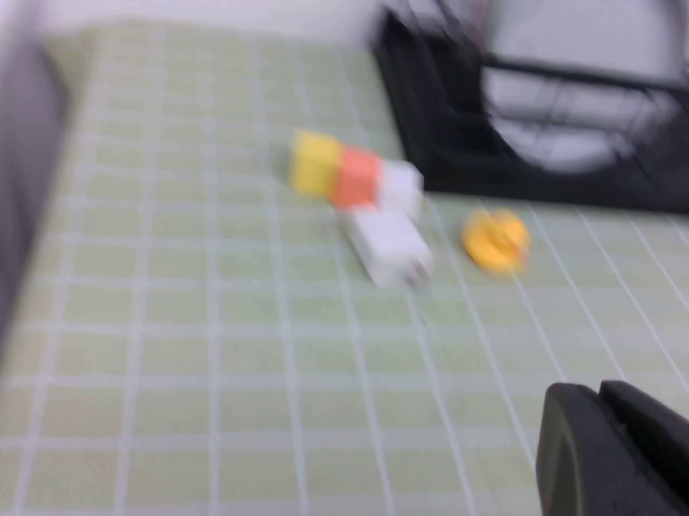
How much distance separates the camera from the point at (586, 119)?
It's 62.0 cm away.
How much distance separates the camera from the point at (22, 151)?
It's 76.4 cm away.
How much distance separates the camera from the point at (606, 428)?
It's 9.3 cm away.
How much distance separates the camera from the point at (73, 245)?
It's 45.8 cm away.
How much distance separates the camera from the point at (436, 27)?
It's 75.1 cm away.
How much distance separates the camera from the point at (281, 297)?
It's 45.9 cm away.
